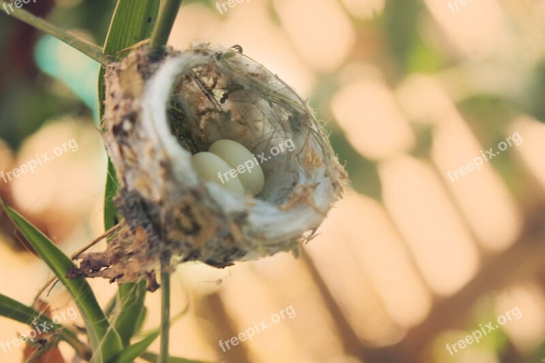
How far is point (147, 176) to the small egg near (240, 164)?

3.2 centimetres

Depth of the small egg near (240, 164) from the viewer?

14.9 centimetres

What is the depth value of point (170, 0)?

11.9 centimetres

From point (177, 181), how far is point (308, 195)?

2.6 centimetres

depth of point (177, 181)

12.0 centimetres

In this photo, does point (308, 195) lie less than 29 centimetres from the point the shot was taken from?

yep

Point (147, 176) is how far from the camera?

12.0 centimetres

